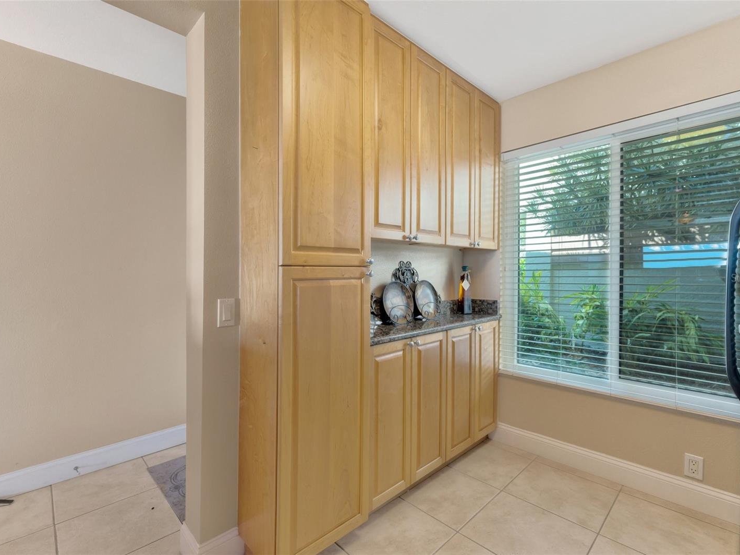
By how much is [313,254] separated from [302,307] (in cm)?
23

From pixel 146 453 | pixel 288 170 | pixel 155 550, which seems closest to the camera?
pixel 288 170

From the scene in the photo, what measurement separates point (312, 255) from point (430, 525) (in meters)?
1.53

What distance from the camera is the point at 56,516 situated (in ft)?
6.13

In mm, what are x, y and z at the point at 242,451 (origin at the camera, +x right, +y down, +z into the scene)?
(-584, 797, 1611)

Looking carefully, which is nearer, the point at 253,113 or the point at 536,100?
the point at 253,113

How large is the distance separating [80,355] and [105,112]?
5.49 ft

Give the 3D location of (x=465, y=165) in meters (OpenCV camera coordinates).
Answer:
(0.67, -0.79, 2.52)

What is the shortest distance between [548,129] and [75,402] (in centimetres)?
375

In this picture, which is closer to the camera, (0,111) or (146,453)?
(0,111)

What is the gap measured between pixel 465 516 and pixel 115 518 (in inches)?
73.4

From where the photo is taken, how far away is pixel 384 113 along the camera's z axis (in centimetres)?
193

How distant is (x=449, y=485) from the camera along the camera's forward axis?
7.19 ft

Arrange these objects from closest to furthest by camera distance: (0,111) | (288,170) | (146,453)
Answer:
(288,170) < (0,111) < (146,453)

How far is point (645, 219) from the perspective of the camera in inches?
88.5

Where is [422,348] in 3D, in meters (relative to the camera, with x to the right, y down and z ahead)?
(0.30, 0.40, 2.03)

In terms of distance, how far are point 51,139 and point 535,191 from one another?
3315 mm

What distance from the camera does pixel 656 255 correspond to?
87.0 inches

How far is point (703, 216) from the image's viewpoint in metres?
2.06

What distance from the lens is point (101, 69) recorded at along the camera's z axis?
237 centimetres

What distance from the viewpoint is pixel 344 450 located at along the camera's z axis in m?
1.59

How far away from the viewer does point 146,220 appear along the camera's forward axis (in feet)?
8.60
